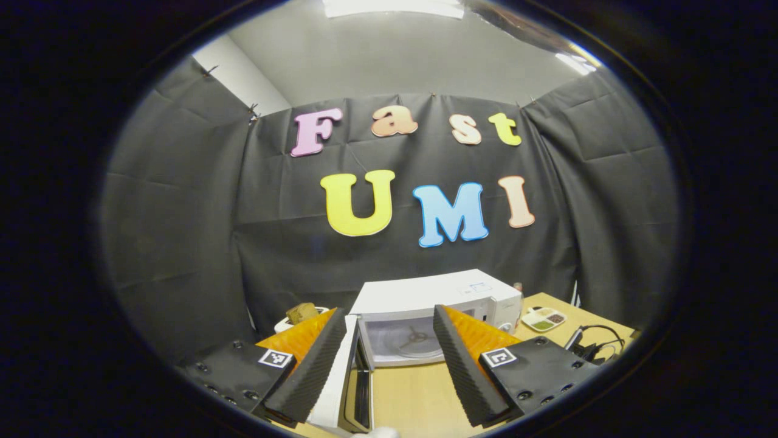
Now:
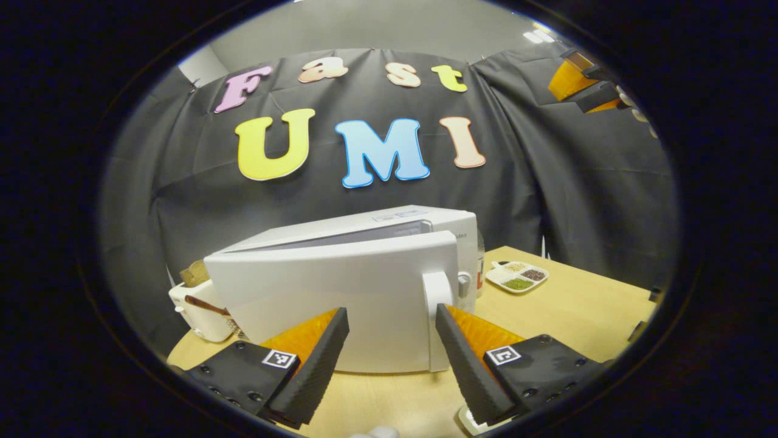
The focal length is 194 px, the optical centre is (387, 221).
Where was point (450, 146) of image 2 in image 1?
[506, 207]
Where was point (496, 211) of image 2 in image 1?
[539, 263]
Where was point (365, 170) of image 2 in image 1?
[437, 232]
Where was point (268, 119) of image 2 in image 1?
[352, 177]
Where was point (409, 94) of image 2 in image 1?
[472, 153]
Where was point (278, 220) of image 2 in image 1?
[364, 271]
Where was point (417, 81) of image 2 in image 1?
[478, 137]
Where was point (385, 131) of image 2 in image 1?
[453, 196]
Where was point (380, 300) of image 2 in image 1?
hidden
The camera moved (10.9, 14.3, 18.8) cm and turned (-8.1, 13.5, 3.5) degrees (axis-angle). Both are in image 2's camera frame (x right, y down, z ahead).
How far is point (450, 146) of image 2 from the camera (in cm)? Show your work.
Match in image 1: (506, 207)
Lens distortion: too large to triangulate
Estimated depth ≈ 80.2 cm
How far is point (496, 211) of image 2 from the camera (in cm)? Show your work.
Match in image 1: (539, 263)
Lens distortion: too large to triangulate
Estimated depth ≈ 81.8 cm
